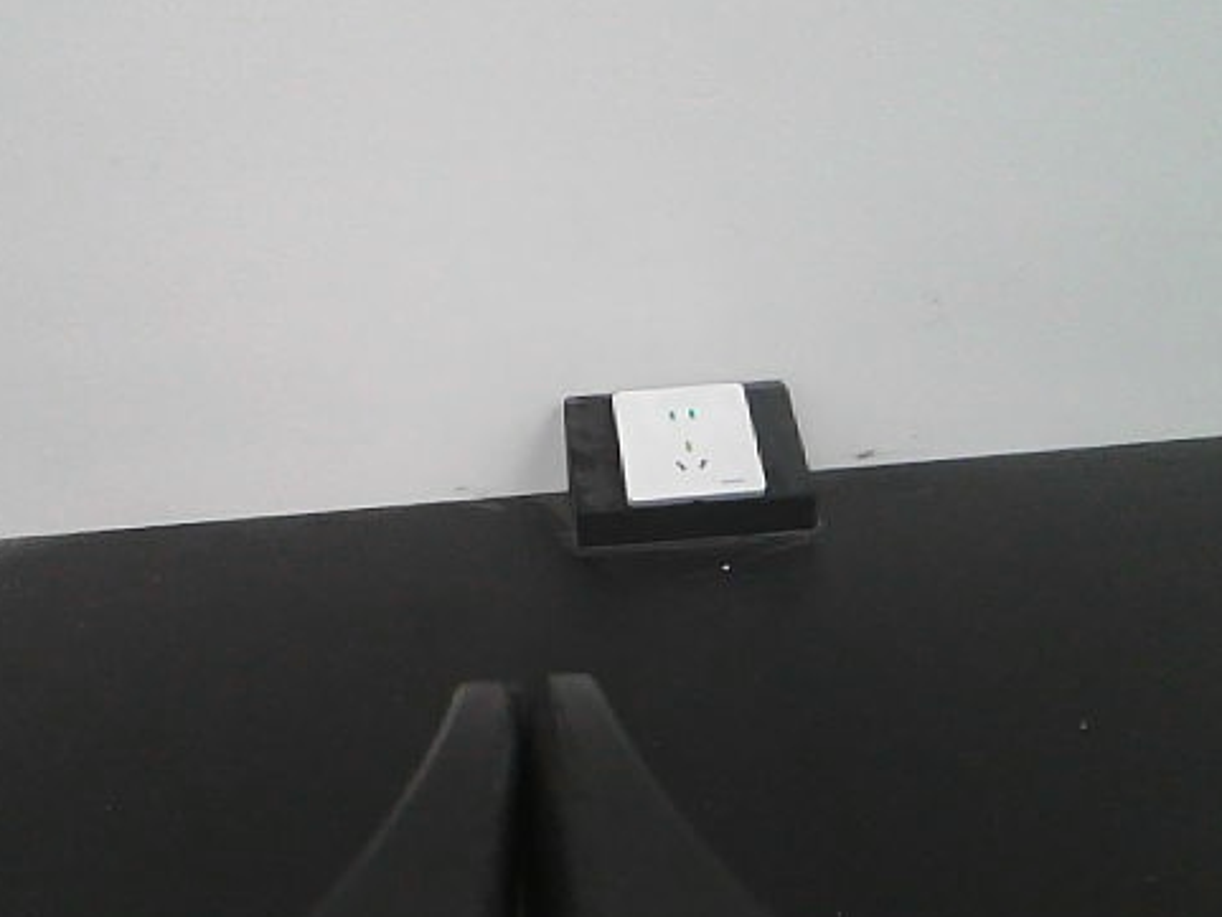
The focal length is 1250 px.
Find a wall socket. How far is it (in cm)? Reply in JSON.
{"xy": [689, 448], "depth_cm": 77.8}
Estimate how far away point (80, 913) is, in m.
0.489
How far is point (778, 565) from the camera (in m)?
0.722
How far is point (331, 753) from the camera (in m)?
0.580
